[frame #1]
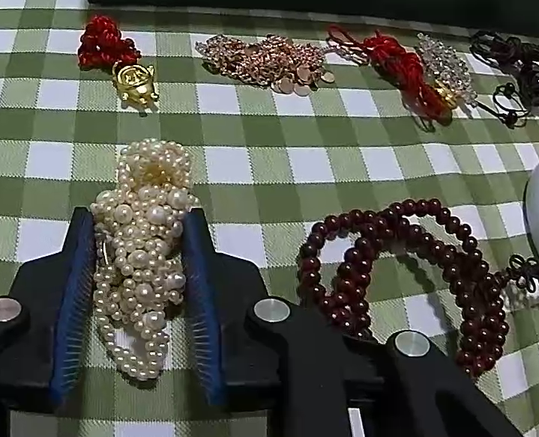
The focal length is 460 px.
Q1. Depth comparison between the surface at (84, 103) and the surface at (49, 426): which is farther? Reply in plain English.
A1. That's the surface at (84, 103).

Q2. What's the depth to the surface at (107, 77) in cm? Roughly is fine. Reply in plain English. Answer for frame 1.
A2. The camera is 15 cm from the surface at (107, 77).

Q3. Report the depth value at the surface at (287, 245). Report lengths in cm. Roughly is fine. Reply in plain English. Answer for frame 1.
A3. It's roughly 14 cm from the lens.

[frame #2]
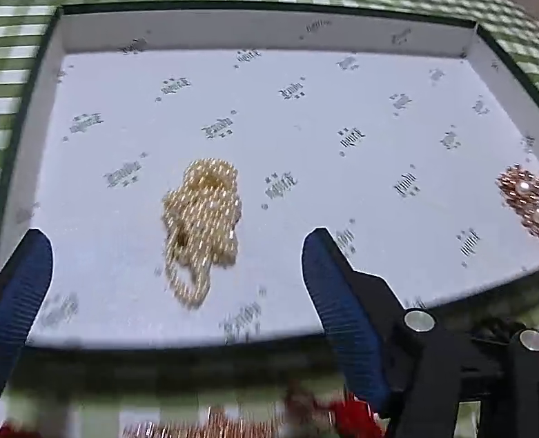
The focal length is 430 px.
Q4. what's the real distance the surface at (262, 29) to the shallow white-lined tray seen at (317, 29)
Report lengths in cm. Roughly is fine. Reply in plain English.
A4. I get 4 cm.

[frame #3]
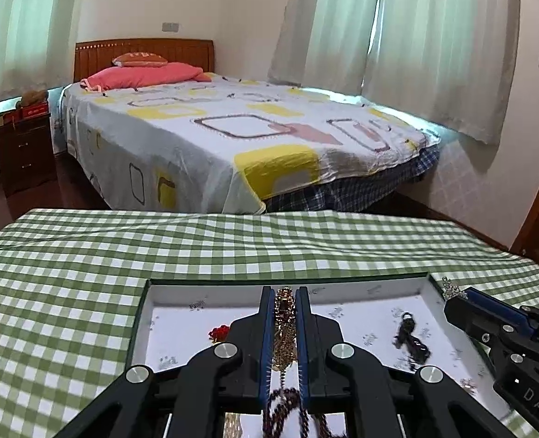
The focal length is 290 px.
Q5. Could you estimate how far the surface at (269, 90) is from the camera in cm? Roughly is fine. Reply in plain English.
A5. Its depth is about 163 cm.

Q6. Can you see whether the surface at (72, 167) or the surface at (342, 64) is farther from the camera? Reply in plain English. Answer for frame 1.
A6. The surface at (342, 64) sits farther back.

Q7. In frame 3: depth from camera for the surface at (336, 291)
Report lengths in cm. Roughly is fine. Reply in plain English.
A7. Roughly 30 cm from the viewpoint.

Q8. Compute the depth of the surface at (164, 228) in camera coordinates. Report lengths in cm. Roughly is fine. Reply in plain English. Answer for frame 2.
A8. 19 cm from the camera.

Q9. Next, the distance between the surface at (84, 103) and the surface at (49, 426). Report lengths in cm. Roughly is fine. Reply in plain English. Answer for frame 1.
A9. Close to 11 cm.

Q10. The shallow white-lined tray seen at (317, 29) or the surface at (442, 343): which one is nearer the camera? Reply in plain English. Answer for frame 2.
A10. The surface at (442, 343) is closest.

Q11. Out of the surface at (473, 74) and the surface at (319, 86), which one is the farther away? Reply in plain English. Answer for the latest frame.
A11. Looks like the surface at (319, 86).

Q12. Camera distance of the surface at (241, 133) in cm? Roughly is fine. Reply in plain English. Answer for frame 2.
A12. The camera is 23 cm from the surface at (241, 133).

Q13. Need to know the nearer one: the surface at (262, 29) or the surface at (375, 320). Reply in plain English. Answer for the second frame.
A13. The nearer one is the surface at (375, 320).

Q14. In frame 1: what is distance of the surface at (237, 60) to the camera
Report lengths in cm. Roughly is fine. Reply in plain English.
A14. Roughly 17 cm from the viewpoint.

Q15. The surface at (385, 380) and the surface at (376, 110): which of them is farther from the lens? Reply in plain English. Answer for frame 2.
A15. That would be the surface at (376, 110).

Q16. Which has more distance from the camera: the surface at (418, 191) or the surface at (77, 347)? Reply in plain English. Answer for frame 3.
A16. The surface at (418, 191) lies farther out.

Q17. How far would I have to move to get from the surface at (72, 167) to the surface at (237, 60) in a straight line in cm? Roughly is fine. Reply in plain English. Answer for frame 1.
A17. It comes to 8 cm.

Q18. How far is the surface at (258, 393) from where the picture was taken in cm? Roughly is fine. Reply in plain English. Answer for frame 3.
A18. About 6 cm from the camera.

